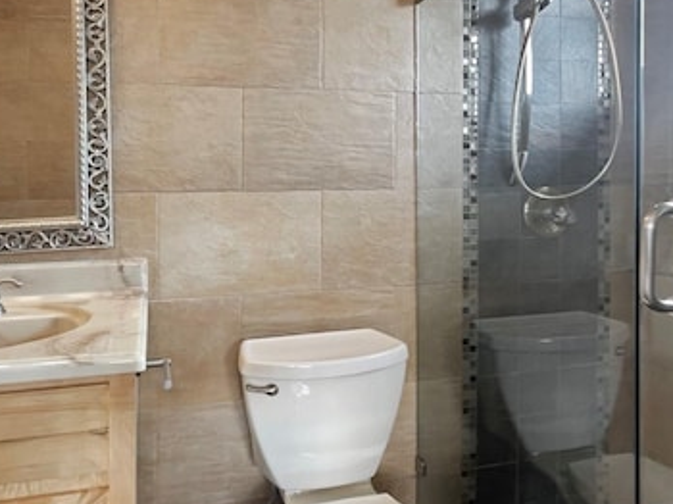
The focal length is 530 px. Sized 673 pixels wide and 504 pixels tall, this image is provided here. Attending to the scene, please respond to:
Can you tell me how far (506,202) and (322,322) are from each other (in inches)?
24.9

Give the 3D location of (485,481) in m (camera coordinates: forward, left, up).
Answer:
(1.62, -0.42, -0.67)

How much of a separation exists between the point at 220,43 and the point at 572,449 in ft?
4.68

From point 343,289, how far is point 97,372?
871 millimetres

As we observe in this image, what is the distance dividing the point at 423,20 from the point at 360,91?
0.29 metres

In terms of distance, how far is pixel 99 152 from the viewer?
4.28 ft

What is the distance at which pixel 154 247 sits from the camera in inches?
54.1

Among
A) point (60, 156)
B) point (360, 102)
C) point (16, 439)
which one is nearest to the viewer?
point (16, 439)

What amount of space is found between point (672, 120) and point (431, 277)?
80cm

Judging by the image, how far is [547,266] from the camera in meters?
1.55

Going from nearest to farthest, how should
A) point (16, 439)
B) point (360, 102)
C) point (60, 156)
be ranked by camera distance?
point (16, 439)
point (60, 156)
point (360, 102)

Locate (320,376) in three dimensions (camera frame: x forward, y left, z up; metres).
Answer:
(1.29, 0.05, -0.30)

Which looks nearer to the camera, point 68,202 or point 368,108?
point 68,202

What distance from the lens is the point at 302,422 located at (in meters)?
1.30

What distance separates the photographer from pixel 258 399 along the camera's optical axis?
1284 mm

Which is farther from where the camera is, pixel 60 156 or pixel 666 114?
pixel 666 114

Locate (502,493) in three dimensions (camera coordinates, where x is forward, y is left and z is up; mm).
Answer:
(1575, -458, -683)

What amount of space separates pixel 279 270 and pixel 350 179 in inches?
13.2

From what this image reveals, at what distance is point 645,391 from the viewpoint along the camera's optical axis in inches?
60.2

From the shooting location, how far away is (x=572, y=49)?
1.53 metres

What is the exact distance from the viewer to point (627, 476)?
4.57 ft

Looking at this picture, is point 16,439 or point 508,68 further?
point 508,68

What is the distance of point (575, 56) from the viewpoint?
154cm
